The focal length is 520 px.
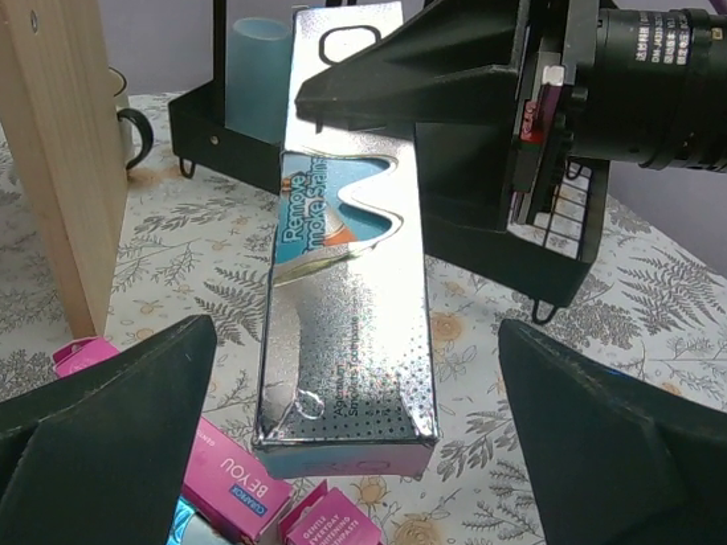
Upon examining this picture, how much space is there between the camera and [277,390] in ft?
0.433

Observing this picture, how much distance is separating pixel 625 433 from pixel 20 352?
15.03 inches

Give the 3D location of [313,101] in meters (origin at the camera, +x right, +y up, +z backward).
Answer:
(-0.018, 0.062, -0.186)

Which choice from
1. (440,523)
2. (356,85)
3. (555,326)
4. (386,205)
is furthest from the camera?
(555,326)

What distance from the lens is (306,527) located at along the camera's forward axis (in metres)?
0.262

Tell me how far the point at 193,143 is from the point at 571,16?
0.391 meters

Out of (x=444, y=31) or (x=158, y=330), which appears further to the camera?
(x=158, y=330)

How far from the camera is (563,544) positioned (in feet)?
0.334

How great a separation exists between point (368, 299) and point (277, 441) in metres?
0.045

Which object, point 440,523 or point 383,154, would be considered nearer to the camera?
point 383,154

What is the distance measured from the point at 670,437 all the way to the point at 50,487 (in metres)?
0.085

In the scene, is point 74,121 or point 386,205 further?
point 74,121

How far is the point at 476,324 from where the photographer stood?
0.433 m

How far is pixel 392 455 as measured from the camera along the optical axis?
13.0 centimetres

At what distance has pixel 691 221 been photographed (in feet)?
1.950

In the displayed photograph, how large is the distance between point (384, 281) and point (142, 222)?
0.375m

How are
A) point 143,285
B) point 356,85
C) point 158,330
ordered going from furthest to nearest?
point 143,285 > point 158,330 > point 356,85

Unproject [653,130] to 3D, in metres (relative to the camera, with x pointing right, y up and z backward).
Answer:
(0.106, 0.052, -0.189)

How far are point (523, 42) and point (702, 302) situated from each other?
1.479ft

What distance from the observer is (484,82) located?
16.3cm

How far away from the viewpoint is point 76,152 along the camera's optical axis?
1.019 feet

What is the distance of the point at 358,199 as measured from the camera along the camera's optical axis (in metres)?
0.165

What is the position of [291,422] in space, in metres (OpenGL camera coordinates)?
(-0.017, -0.037, -0.127)
